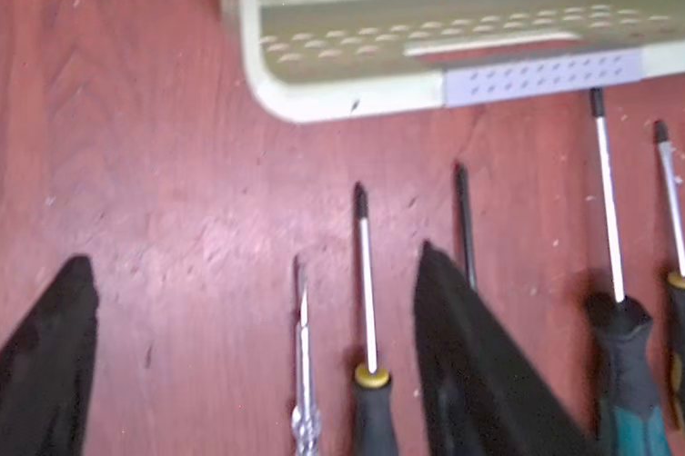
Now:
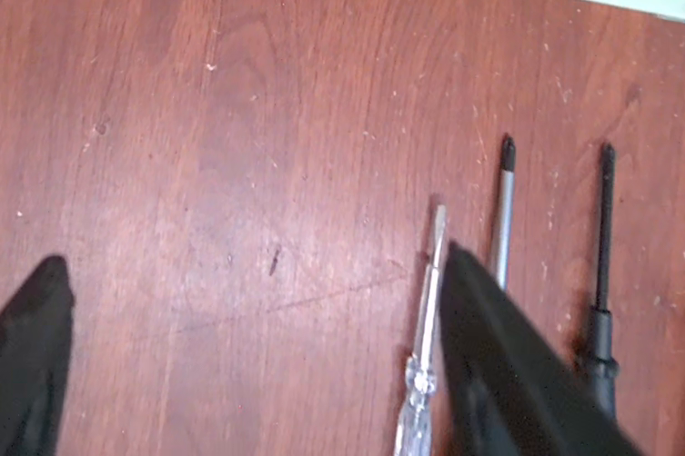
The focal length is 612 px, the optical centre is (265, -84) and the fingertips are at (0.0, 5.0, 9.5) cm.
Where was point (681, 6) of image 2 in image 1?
[430, 95]
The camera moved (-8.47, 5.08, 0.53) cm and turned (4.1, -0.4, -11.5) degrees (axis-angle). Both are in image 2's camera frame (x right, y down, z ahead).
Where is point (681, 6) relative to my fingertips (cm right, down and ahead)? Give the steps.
Same point in image 1: (430, 95)
Lens distortion: small
Without the rotation = (430, 95) rotated by (-4.1, 0.4, 11.5) degrees = (394, 175)
Disparity in x = 394 - 681 = -287 px
Pixels from centre = 394 - 265 = 129 px
Depth = (focal length * move right - pixels from centre * move ahead) / disparity = (612 * (-8.47) - 129 * 0.53) / (-287) = (-5183.64 - 68.37) / (-287) = -5252.01 / (-287) = 18.3 cm
Right of the camera ~ 12.5 cm
Down from the camera ~ 2.5 cm
From the fingertips = (right, down, depth) - fingertips = (12.5, 2.5, 18.3) - (0.0, 5.0, 9.5) = (12.5, -2.5, 8.8) cm
If I closed now, would that point be between the fingertips? no
